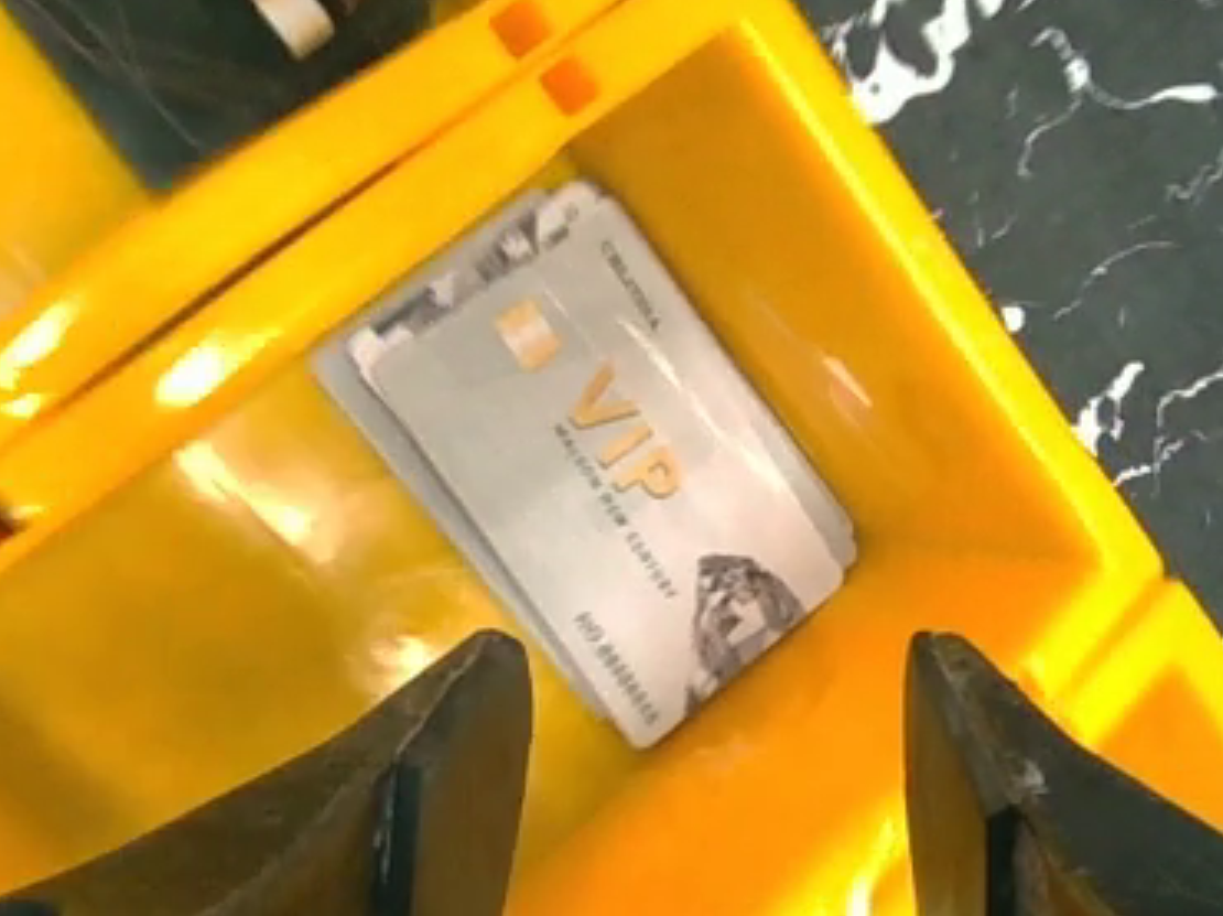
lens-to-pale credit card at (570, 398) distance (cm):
25.7
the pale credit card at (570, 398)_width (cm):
5.6
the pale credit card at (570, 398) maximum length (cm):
8.5
